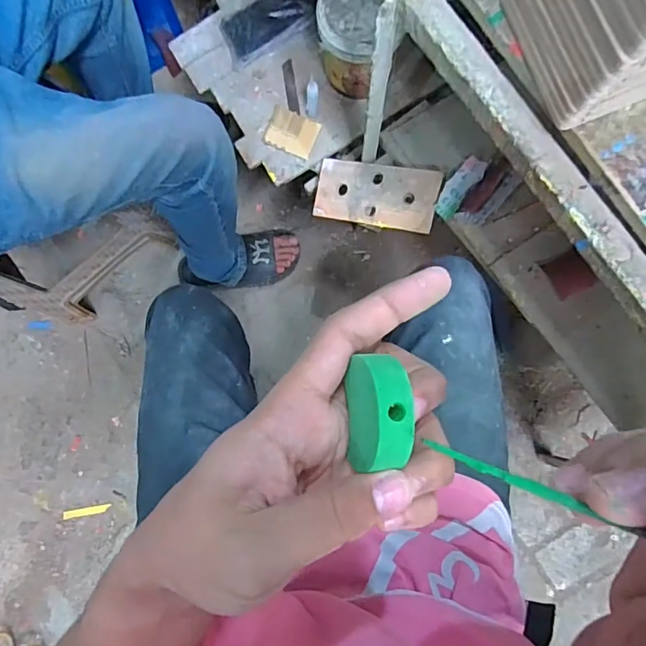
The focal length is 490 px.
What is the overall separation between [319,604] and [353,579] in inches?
2.76

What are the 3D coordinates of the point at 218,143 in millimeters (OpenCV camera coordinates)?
(-139, -228, 662)

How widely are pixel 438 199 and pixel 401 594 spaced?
1.974 ft

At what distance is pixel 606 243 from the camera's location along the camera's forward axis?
0.48 metres

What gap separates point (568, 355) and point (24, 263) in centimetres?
116.2

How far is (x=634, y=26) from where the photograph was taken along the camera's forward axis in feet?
1.25

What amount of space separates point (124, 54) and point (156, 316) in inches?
19.17

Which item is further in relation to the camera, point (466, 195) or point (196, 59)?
point (196, 59)

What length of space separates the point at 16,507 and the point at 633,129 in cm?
131.8

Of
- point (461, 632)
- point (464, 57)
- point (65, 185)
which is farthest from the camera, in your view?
point (65, 185)

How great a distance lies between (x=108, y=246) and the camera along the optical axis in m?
0.96

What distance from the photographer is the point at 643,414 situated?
0.70 metres

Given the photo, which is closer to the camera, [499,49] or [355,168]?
[499,49]

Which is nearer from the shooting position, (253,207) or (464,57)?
(464,57)

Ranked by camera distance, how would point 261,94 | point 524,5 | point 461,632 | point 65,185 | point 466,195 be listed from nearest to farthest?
point 461,632 < point 524,5 < point 65,185 < point 466,195 < point 261,94

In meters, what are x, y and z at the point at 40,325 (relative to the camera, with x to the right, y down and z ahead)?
(-0.677, 0.012, 1.143)

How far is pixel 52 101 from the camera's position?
62.2cm

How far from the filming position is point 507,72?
513mm

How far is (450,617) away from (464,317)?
0.32m

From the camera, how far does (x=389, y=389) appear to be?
6.34 inches

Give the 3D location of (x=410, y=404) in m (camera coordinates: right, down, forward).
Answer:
(0.028, 0.028, 0.161)

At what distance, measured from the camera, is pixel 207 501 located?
16.0 cm

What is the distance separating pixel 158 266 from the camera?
116.3 cm
